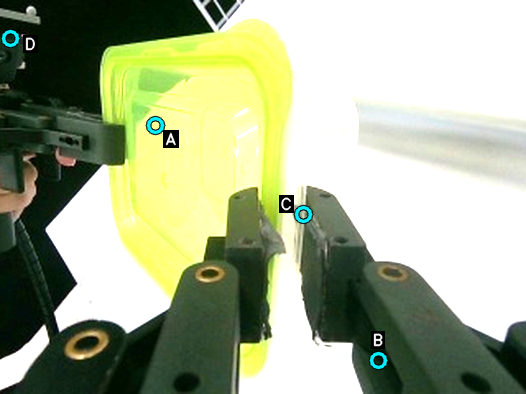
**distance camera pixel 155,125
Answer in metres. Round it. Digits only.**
0.19

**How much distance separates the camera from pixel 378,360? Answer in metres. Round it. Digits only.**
0.07

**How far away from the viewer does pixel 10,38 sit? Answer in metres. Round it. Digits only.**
0.22

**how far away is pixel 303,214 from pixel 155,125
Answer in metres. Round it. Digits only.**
0.13

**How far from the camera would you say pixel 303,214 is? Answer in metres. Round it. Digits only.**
0.09

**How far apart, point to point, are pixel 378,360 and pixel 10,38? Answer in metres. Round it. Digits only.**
0.27

